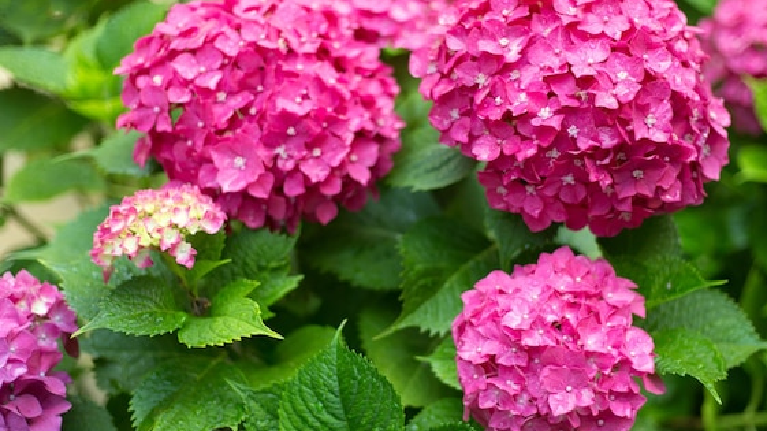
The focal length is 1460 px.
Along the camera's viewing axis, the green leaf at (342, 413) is 791 mm out.
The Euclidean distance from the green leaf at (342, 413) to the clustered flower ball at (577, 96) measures 216 mm.
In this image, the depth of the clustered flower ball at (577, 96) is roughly 801 mm.
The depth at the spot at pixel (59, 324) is 827 mm.
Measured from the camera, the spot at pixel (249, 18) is 868 mm away.
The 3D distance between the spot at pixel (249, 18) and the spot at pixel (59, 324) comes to 211 mm.
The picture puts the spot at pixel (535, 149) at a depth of 803 mm.
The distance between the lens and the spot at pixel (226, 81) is 848 mm.
